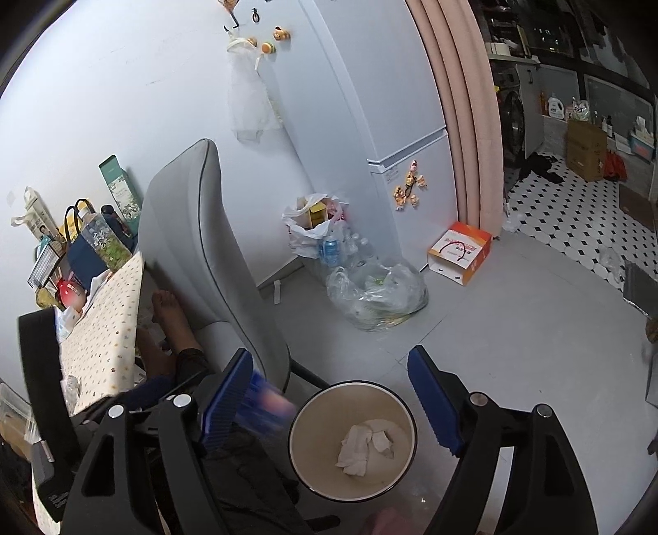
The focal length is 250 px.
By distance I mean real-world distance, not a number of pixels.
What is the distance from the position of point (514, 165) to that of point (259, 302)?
193.6cm

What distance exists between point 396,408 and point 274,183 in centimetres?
108.1

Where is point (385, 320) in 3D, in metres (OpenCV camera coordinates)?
(0.223, 0.153, 0.979)

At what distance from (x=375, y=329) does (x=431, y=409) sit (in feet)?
3.103

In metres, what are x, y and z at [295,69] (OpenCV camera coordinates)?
(-0.112, -0.725, 0.632)

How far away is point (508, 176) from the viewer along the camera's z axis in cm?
133.3

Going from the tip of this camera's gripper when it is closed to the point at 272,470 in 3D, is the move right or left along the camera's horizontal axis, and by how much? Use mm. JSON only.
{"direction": "left", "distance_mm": 101}

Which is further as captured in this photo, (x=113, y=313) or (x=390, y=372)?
(x=390, y=372)

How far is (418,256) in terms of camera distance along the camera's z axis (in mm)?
1049

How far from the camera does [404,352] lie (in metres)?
0.890

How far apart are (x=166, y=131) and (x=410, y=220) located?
1078 millimetres

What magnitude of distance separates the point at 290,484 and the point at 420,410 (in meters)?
0.495

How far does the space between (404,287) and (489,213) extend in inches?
23.20

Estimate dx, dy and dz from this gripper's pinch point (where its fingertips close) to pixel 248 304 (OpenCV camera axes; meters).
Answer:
(-0.140, 0.002, 0.293)

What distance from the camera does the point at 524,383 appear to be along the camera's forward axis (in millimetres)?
616

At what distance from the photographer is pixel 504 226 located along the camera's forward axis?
1101 millimetres

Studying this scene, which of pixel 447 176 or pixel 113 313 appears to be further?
pixel 447 176

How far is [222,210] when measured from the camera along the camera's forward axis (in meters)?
0.379

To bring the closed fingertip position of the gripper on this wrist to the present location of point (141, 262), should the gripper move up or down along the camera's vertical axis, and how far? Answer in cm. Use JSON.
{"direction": "up", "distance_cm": 8.7}

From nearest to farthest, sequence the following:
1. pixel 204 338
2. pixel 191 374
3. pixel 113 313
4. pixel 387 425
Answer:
pixel 113 313, pixel 191 374, pixel 387 425, pixel 204 338

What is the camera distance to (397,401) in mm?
409

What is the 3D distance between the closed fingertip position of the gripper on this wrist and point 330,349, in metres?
0.920

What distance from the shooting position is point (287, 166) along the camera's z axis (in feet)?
3.702

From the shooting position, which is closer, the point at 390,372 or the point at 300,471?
the point at 300,471

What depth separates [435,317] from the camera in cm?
93.9

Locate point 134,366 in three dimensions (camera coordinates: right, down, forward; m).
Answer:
(-0.305, 0.132, 0.295)

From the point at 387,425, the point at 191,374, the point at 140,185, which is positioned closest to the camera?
the point at 191,374
